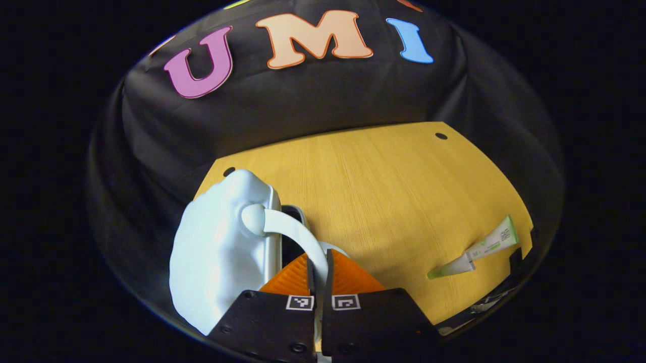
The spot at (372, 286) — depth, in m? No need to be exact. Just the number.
0.07
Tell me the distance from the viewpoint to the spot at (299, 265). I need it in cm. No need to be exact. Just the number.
10
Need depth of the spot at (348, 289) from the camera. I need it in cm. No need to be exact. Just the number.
7
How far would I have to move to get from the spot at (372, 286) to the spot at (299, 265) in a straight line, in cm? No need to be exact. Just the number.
5
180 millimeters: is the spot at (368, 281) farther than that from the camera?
No
